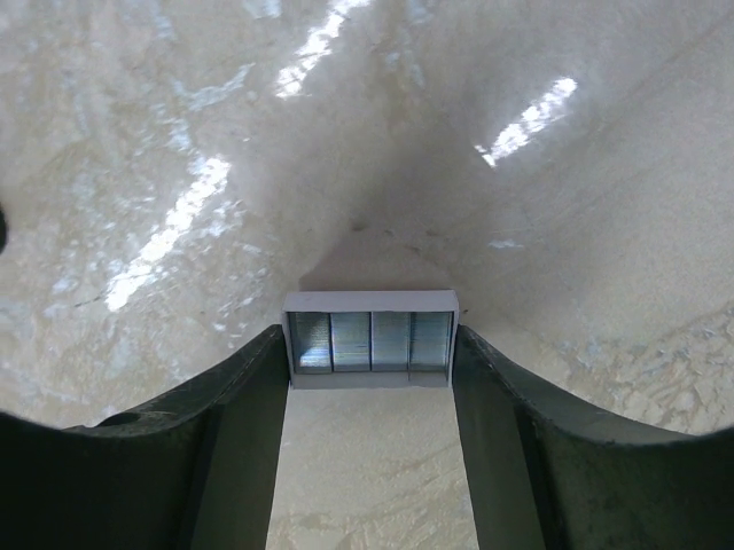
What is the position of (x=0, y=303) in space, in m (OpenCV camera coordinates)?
(-0.132, 0.007, 0.156)

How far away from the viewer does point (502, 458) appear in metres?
0.090

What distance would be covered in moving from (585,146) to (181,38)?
0.113 m

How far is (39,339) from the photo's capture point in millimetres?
163

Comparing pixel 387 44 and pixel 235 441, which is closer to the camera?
pixel 235 441

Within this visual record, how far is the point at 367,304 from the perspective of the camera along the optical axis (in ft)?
0.453

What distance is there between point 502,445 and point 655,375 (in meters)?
0.101

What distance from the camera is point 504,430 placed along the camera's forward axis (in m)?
0.088

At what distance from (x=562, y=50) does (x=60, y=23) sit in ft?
0.431

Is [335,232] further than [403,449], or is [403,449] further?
[403,449]

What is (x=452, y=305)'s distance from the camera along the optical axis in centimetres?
13.7

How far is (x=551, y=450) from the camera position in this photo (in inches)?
2.55

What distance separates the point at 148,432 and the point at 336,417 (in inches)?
4.62

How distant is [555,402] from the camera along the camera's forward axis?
0.082 meters

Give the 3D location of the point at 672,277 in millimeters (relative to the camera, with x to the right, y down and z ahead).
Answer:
(94, -1, 142)

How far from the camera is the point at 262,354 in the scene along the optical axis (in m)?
0.114

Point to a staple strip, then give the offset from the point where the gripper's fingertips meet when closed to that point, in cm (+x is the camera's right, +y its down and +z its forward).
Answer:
[372, 343], offset (0.0, 0.1, -0.7)

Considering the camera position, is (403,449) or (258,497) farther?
(403,449)
